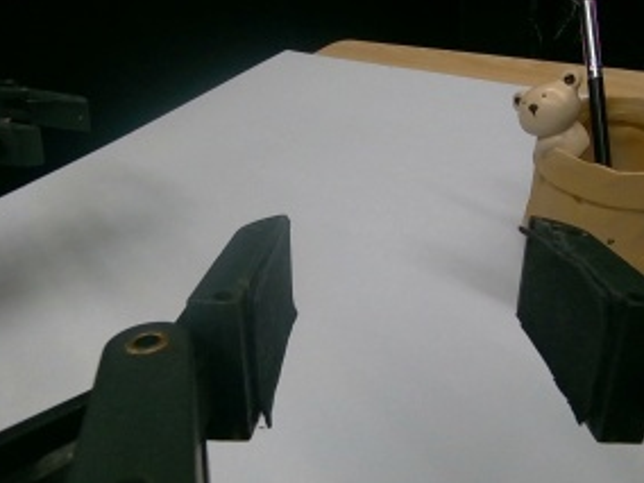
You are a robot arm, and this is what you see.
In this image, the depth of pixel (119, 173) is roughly 52 cm.
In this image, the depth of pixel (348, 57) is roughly 67 cm.
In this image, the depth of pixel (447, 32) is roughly 144 cm.
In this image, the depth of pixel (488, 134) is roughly 39 cm.
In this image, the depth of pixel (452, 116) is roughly 43 cm.
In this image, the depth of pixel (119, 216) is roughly 45 cm.
